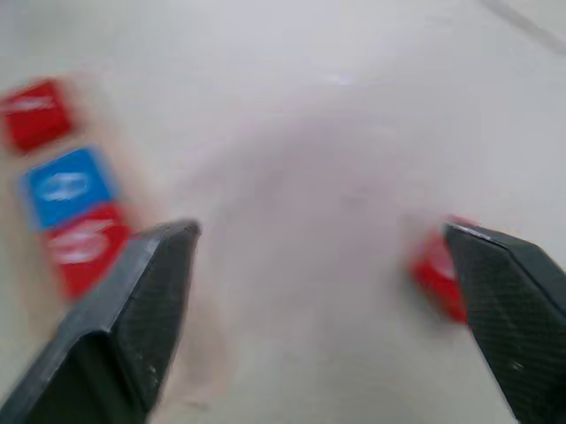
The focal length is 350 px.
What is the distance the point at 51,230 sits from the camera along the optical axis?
0.14 metres

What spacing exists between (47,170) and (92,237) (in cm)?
4.0

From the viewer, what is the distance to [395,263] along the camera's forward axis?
0.466 ft

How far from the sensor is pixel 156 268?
70 millimetres

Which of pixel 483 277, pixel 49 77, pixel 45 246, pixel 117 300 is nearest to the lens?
pixel 117 300

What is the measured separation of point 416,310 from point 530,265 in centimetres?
6.8

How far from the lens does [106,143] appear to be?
0.17 metres

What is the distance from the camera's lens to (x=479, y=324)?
0.268 feet

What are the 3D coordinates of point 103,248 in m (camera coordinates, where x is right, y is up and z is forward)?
(-0.068, -0.014, 0.136)

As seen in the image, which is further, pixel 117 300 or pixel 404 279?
pixel 404 279

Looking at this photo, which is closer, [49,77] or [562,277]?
[562,277]

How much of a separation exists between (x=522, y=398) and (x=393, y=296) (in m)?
0.07

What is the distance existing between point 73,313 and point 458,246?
0.09m

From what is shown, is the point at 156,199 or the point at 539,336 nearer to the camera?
the point at 539,336

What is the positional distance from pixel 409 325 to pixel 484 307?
0.05 m

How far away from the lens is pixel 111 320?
0.187ft

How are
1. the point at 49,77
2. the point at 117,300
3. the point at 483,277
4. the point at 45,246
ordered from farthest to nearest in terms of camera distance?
the point at 49,77, the point at 45,246, the point at 483,277, the point at 117,300

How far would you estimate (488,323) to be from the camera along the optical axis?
3.07 inches

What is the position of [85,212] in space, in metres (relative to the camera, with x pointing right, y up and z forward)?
(-0.079, 0.000, 0.143)

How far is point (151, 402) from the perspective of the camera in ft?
0.22

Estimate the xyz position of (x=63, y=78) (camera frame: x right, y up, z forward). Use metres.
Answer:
(-0.115, 0.072, 0.186)

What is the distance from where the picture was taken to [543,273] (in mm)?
67
